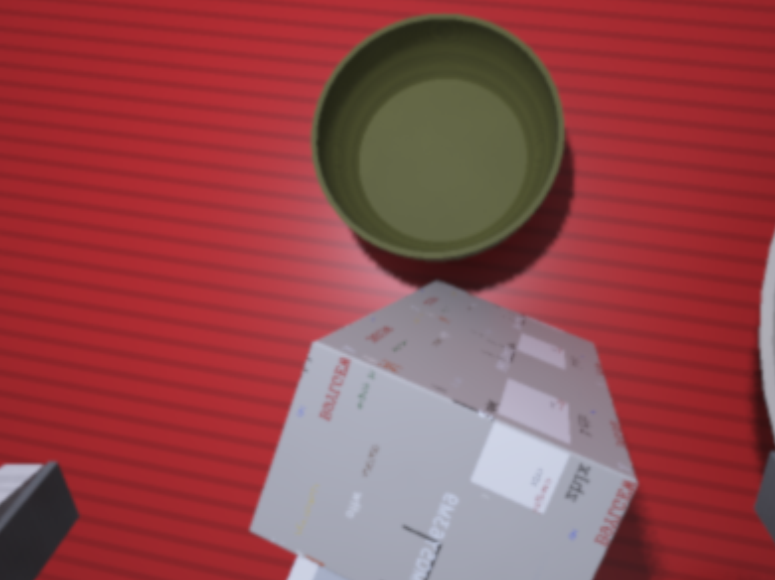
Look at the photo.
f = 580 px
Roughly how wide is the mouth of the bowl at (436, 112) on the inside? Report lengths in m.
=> 0.095 m.
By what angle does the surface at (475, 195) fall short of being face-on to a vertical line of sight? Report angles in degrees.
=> 0 deg.
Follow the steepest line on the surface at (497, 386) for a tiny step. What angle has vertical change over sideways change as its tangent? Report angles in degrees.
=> 75 deg.
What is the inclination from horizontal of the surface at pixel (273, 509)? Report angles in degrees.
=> 15 deg.
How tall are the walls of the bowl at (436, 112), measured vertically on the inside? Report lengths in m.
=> 0.029 m.
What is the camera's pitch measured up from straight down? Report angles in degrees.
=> 13 deg.
